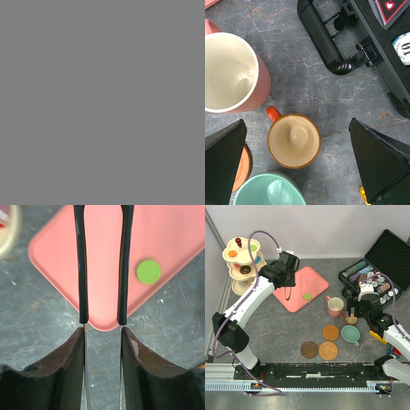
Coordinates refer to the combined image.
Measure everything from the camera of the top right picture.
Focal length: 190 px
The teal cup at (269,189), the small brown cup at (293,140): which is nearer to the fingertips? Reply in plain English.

That would be the small brown cup.

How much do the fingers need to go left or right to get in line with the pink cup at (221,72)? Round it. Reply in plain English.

About 10 centimeters to the left.

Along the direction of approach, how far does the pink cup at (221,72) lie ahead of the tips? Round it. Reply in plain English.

I'd say 10 centimeters.

